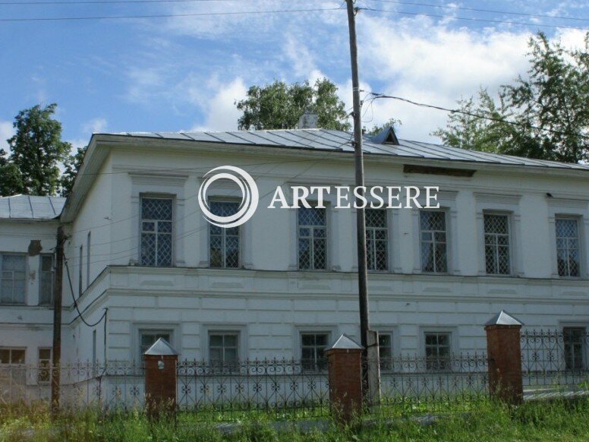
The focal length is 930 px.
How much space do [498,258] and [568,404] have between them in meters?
9.19

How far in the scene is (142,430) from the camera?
1178cm

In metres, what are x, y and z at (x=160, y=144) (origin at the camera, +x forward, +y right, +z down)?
(19.74, -2.83, -1.62)

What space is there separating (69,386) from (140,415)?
2672mm

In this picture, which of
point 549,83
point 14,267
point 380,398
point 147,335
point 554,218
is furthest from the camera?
point 549,83

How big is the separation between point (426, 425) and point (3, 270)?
58.3 feet

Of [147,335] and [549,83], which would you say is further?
[549,83]

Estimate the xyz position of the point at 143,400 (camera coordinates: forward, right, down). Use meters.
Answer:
(12.67, -2.03, 2.42)

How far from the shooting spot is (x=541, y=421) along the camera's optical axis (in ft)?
43.3

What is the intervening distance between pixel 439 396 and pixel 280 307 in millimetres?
6777

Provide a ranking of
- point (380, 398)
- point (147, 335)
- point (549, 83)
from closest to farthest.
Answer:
point (380, 398)
point (147, 335)
point (549, 83)

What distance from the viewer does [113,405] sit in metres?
14.1

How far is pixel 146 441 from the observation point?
458 inches

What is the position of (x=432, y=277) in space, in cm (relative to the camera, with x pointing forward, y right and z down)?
(2168, 322, 132)

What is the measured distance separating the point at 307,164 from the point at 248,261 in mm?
2667

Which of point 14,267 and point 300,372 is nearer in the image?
point 300,372

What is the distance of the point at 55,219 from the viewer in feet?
90.7

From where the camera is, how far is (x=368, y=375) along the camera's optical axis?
552 inches

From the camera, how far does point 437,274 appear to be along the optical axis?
2175 cm

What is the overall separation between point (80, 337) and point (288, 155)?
7.52 meters

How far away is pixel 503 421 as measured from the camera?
42.6 feet

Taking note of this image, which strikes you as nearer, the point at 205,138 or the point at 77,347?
the point at 205,138

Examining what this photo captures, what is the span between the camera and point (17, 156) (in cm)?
3952
